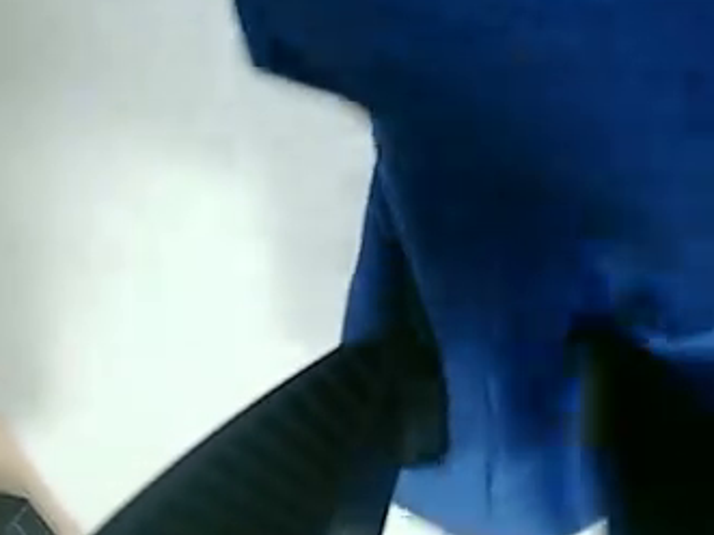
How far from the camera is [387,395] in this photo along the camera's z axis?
120 mm

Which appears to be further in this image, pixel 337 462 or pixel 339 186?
pixel 339 186

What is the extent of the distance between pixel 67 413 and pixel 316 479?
0.335 ft

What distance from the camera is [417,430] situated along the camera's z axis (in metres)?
0.131

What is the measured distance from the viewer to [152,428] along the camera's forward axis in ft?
0.618

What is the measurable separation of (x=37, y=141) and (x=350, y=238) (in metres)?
0.051

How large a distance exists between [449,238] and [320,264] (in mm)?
31

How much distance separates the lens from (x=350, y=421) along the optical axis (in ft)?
0.368

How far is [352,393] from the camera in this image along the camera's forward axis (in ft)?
0.386

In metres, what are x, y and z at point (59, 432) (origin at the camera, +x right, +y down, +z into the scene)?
(-0.055, 0.031, 0.195)

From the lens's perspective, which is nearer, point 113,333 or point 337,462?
point 337,462

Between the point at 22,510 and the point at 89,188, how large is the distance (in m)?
0.081

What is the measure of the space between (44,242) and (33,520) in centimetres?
7.0

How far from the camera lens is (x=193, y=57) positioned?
143 mm

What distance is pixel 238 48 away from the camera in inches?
5.54

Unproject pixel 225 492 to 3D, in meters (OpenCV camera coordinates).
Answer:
(-0.013, 0.022, 0.099)

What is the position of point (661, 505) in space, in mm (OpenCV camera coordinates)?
(29, 23, 95)

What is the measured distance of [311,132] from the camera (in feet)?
0.477

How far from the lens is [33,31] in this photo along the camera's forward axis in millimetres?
148

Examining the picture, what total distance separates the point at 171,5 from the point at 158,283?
0.049 m
